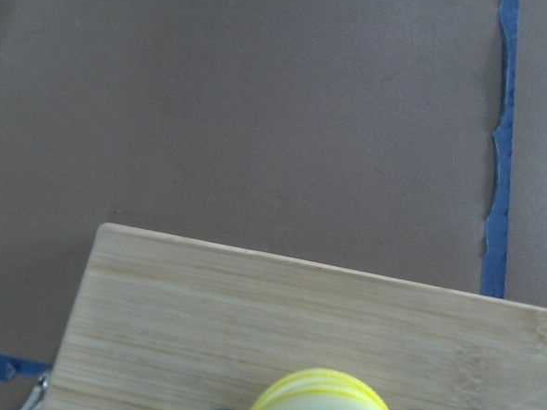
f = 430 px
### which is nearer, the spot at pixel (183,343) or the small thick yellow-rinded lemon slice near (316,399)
The small thick yellow-rinded lemon slice near (316,399)

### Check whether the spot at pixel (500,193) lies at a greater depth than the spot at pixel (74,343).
Yes

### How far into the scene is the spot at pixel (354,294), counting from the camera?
17.0 centimetres

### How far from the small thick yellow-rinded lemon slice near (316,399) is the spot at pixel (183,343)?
5.8 centimetres

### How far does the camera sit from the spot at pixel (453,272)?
18.7 centimetres

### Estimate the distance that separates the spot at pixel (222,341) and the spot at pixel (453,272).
10.4 centimetres

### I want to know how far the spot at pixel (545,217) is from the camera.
19.1 centimetres

